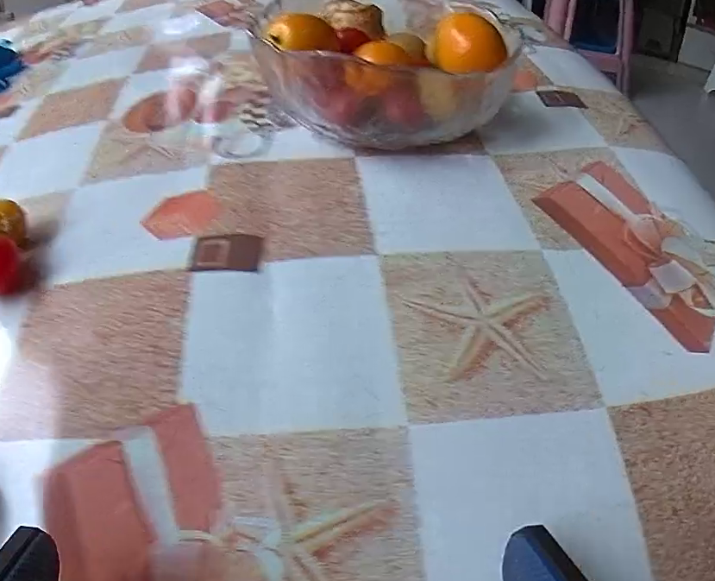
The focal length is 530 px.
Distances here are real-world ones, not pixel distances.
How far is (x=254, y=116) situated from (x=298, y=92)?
56 mm

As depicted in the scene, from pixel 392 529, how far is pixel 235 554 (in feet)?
0.129

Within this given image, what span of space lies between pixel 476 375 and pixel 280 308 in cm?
6.4

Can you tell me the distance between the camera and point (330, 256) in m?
0.185

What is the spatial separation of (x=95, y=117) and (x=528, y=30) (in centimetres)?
30.3

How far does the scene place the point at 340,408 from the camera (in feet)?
0.469

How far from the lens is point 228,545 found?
11.5cm

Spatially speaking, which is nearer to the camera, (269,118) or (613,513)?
(613,513)

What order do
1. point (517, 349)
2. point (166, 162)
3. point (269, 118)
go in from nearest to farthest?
point (517, 349) < point (166, 162) < point (269, 118)

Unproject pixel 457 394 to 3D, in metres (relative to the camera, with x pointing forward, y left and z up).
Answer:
(0.147, -0.029, -0.029)

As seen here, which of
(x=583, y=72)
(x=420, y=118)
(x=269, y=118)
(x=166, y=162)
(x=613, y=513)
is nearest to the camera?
(x=613, y=513)

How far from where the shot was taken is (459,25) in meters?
0.215

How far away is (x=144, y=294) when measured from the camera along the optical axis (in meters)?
0.171

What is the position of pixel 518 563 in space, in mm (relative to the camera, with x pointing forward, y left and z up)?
(100, -37, -56)

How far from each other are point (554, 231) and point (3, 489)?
0.209 m

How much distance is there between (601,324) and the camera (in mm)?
166

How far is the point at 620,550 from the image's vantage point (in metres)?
0.115

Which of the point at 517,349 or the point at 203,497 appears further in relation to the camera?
the point at 517,349

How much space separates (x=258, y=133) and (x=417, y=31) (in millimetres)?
111

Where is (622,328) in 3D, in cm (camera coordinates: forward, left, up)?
(16.5, -9.0, -0.9)

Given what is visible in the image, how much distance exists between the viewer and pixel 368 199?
8.18 inches

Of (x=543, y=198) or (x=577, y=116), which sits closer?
(x=543, y=198)

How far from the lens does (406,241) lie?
0.625 feet
